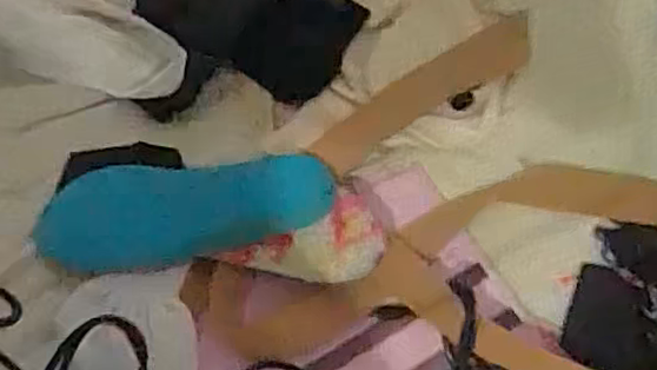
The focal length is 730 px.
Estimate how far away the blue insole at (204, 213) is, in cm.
56.0
